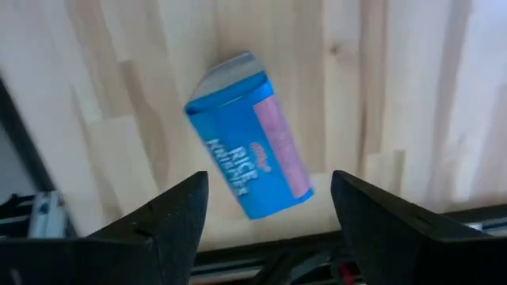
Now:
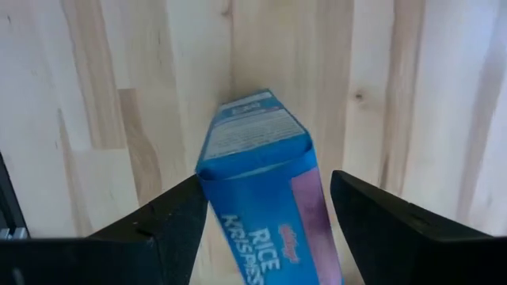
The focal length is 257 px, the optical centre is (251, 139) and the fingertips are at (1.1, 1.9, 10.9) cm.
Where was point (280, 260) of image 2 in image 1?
[255, 170]
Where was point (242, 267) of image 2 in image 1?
[229, 181]
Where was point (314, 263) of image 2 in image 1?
[282, 170]
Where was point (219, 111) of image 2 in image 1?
[206, 73]
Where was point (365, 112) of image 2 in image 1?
[341, 65]
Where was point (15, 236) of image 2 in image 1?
[48, 200]
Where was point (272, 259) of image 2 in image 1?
[250, 170]
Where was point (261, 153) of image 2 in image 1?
[230, 90]
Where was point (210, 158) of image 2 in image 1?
[193, 100]
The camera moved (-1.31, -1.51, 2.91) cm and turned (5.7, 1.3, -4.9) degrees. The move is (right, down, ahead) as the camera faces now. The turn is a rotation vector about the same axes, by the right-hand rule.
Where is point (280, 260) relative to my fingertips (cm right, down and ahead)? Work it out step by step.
Match in image 1: (255, 170)
Lens distortion: small
Without the rotation = (255, 170) rotated by (-5.7, -1.3, 4.9) degrees = (245, 196)
Disparity in y = 196 - 260 = -64 px
Pixels from centre = 196 - 139 = 57 px
Depth = (focal length * move down - pixels from centre * move ahead) / disparity = (257 * (-1.51) - 57 * 2.91) / (-64) = (-388.07 - 165.87) / (-64) = -553.94 / (-64) = 8.7 cm
Right of the camera = (x - centre x) * depth / focal length = (280 - 251) * 8.7 / 257 = 1.0 cm
Down from the camera = (y - centre y) * depth / focal length = (260 - 139) * 8.7 / 257 = 4.1 cm
From the fingertips = (right, down, depth) - fingertips = (1.0, 4.1, 8.7) - (1.1, 1.9, 10.9) = (-0.1, 2.2, -2.2) cm
Is that point where the fingertips would close? maybe
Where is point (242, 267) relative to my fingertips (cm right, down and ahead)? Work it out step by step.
Match in image 1: (229, 181)
Lens distortion: small
Without the rotation = (229, 181) rotated by (-5.7, -1.3, 4.9) degrees = (218, 206)
Disparity in y = 206 - 267 = -61 px
Pixels from centre = 206 - 139 = 67 px
Depth = (focal length * move down - pixels from centre * move ahead) / disparity = (257 * (-1.51) - 67 * 2.91) / (-61) = (-388.07 - 194.97) / (-61) = -583.04 / (-61) = 9.6 cm
Right of the camera = (x - centre x) * depth / focal length = (242 - 251) * 9.6 / 257 = -0.3 cm
Down from the camera = (y - centre y) * depth / focal length = (267 - 139) * 9.6 / 257 = 4.8 cm
From the fingertips = (right, down, depth) - fingertips = (-0.3, 4.8, 9.6) - (1.1, 1.9, 10.9) = (-1.4, 2.9, -1.3) cm
Is that point where the fingertips would close? no
